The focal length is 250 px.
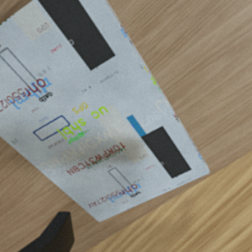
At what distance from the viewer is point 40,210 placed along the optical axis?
263 millimetres

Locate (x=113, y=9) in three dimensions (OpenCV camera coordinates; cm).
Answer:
(-0.7, -7.3, 16.1)

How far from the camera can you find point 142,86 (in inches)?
6.97

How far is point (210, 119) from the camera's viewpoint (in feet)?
0.65

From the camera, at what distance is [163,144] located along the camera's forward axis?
0.663 feet

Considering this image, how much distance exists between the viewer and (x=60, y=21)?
0.520ft

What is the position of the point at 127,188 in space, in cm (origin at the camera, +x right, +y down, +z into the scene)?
(0.2, 5.7, 23.0)

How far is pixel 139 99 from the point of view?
7.18 inches

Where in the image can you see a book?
(77, 102)

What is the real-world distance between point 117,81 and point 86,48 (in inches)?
1.11

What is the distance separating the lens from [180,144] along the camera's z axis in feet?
0.66

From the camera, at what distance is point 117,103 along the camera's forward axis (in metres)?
0.18
